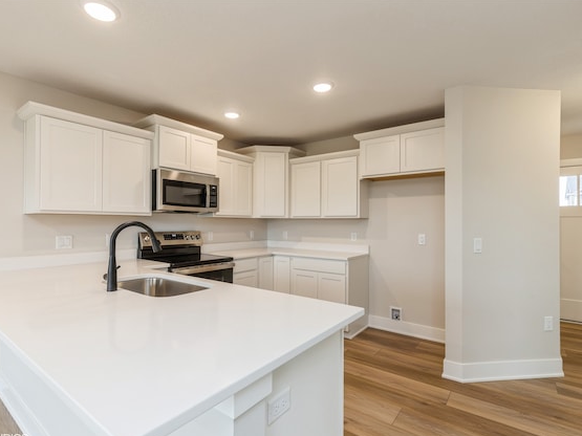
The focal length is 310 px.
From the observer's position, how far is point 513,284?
2.71m

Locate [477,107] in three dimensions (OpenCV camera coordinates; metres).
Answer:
(1.55, -0.92, 2.67)

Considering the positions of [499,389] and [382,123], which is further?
[382,123]

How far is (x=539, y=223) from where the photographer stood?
8.96ft

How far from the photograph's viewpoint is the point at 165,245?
3.26m

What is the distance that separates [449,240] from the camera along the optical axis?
8.88 ft

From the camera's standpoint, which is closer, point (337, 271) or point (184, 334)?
point (184, 334)

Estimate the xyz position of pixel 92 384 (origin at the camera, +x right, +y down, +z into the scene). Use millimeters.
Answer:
(-472, 395, 719)

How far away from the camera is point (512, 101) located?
2714mm

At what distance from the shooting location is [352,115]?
11.1ft

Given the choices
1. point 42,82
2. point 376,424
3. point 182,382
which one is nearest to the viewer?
point 182,382

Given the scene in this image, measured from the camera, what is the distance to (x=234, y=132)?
3997 millimetres

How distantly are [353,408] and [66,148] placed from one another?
2888 millimetres

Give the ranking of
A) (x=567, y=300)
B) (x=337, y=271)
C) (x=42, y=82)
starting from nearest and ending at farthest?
(x=42, y=82), (x=337, y=271), (x=567, y=300)

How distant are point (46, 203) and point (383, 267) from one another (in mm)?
3422

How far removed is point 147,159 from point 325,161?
2094 millimetres

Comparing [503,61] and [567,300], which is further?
[567,300]

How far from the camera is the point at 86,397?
2.18 feet

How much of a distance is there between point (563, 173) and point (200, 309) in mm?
4883

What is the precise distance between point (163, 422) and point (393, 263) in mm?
3514

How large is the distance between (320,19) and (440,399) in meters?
2.69

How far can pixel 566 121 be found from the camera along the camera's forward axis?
3.55m

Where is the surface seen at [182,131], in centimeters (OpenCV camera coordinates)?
(-110, -88, 314)
